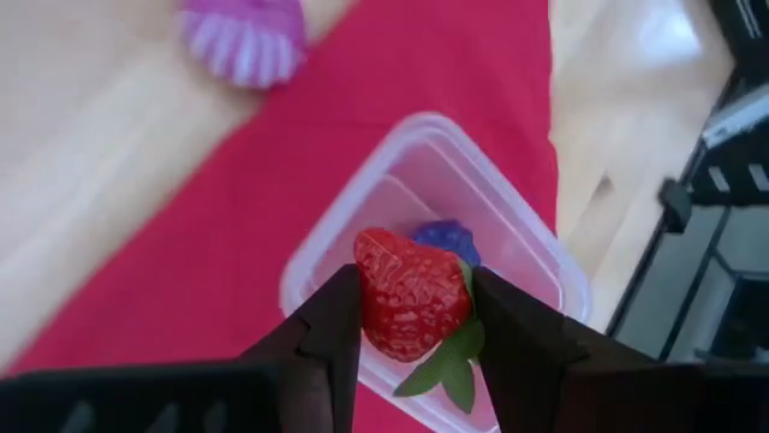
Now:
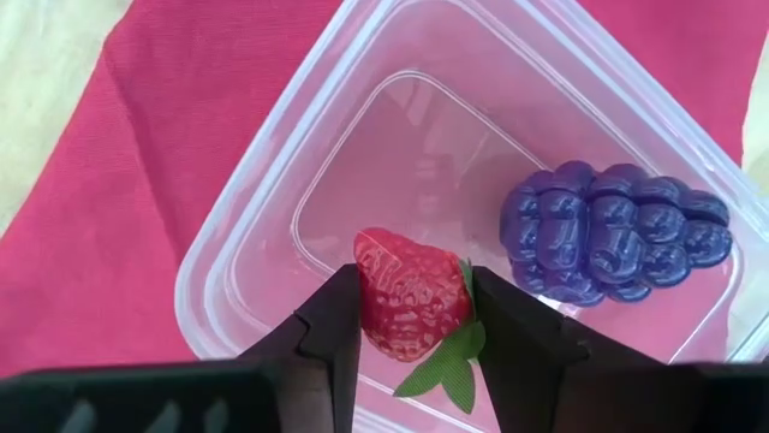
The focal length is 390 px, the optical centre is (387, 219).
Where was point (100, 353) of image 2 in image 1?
[152, 360]
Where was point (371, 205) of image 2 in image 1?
hidden
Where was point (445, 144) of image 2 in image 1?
[405, 220]
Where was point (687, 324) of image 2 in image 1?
hidden
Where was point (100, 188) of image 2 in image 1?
[189, 228]
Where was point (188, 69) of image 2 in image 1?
[264, 159]
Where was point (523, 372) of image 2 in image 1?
on the gripper
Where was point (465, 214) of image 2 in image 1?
hidden
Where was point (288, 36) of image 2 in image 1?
[325, 148]
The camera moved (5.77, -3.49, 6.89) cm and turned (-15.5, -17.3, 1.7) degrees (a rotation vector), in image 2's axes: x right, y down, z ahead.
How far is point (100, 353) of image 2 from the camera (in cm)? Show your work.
Same point in image 1: (152, 360)
Lens distortion: small
With the camera's turn undone = (152, 360) rotated by (15.5, 17.3, -1.7) degrees = (302, 243)
Shift in x = 302 - 100 = 202 px
Pixels from centre = 302 - 387 = -85 px
Depth = (focal length * move right - pixels from centre * move ahead) / shift = (390 * 5.77 - (-85) * 6.89) / 202 = (2250.3 - (-585.65)) / 202 = 2835.95 / 202 = 14.0 cm
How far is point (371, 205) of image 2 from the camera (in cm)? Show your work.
Same point in image 1: hidden, so can't triangulate
Estimated depth ≈ 14.7 cm
